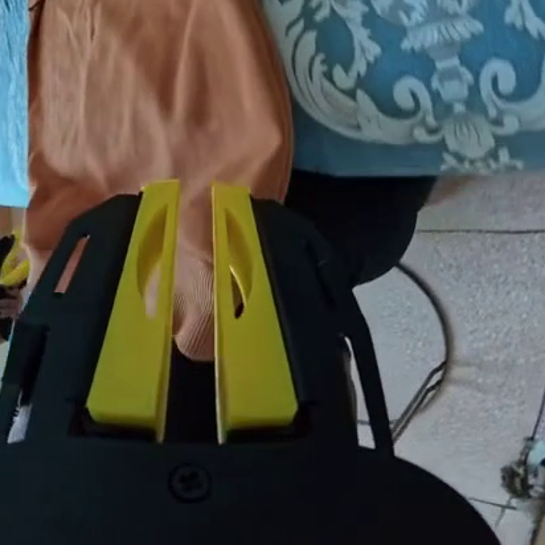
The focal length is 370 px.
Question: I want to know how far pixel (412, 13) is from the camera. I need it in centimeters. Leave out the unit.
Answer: 22.0

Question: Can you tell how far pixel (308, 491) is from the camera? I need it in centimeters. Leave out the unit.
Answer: 5.4

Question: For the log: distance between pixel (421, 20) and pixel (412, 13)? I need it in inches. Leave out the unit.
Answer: 0.4

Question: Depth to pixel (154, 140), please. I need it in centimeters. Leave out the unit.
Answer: 40.7

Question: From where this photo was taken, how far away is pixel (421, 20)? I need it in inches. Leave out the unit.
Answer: 8.6

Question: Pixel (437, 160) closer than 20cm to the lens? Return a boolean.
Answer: false

